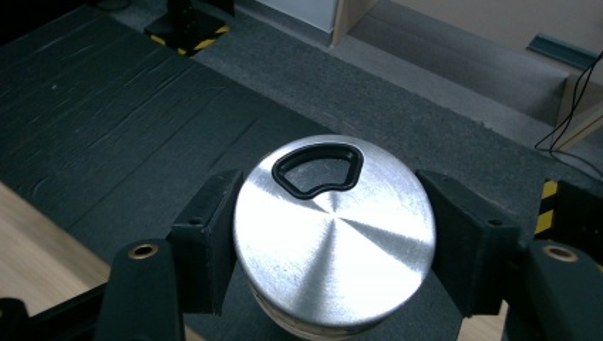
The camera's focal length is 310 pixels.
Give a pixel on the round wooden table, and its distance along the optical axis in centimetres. This photo doesn't show any round wooden table.
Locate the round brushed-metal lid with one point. (x=334, y=232)
